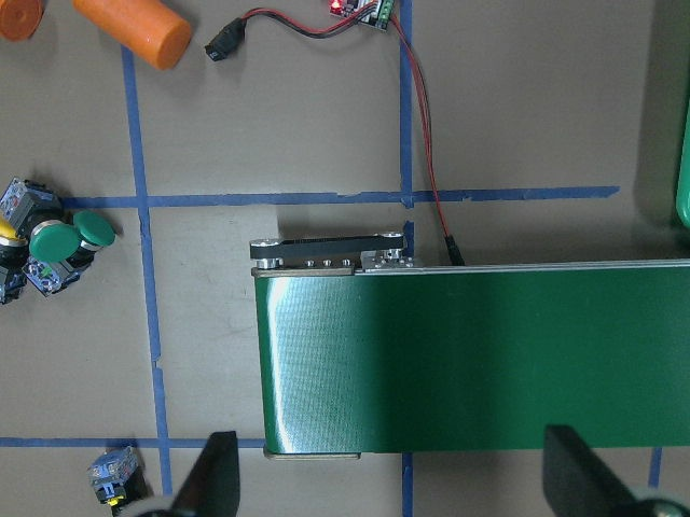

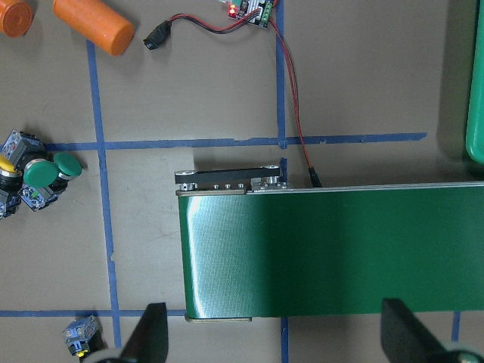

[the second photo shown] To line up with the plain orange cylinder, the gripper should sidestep left.
